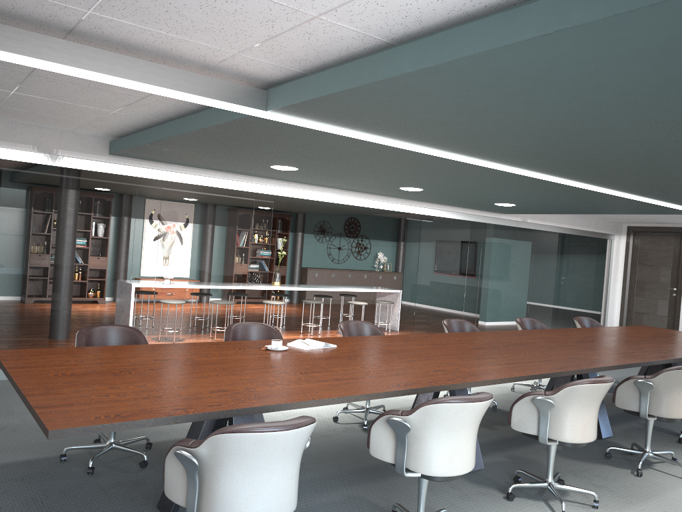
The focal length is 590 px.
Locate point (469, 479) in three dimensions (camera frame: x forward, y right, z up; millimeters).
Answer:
(3628, 788, -1369)

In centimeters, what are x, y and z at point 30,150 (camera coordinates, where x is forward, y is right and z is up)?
(502, -263, 90)

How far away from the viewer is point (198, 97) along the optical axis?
2850 millimetres

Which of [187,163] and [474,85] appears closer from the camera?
[474,85]

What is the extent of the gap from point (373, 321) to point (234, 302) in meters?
5.17

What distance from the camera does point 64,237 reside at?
5.30 metres

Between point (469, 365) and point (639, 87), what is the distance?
6.28ft

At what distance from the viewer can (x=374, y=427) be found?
272 cm

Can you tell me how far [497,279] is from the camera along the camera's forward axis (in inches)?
354

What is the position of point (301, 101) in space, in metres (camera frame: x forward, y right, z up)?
(2.81, -0.19, 0.74)

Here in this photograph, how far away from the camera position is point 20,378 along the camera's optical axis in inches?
97.6

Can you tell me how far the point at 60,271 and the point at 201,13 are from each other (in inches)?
150

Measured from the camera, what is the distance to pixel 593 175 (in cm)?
441

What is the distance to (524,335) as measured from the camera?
5184 mm

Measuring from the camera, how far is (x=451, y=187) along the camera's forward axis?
232 inches

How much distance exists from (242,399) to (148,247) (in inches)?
146

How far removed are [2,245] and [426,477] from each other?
4.18 metres

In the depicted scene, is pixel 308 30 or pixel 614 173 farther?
pixel 614 173

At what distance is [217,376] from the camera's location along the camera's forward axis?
2784 mm

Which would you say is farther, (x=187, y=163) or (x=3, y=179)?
(x=187, y=163)

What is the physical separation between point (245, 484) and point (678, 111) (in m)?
2.26

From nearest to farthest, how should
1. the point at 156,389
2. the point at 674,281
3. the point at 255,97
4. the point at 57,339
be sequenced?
the point at 156,389 → the point at 255,97 → the point at 57,339 → the point at 674,281

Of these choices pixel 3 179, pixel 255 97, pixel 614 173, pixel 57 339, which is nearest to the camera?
pixel 255 97
